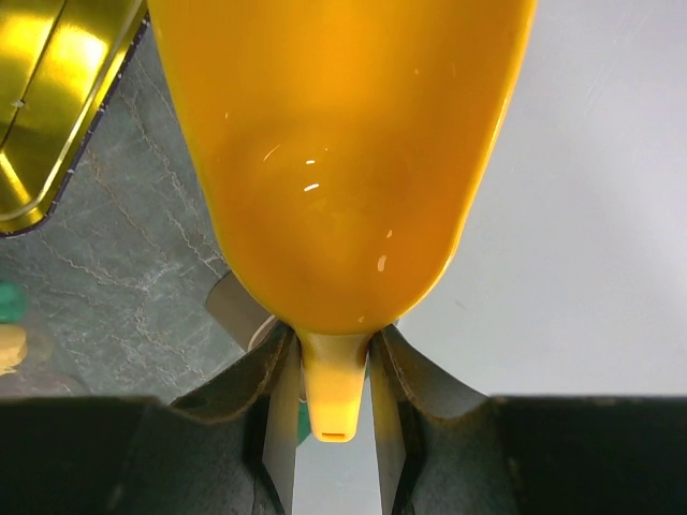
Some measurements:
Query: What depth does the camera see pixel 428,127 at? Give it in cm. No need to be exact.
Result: 9
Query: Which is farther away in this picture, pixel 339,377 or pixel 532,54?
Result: pixel 532,54
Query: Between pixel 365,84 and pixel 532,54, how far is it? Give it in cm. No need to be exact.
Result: 39
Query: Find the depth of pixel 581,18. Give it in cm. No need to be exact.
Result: 36
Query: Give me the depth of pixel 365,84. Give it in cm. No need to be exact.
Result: 9
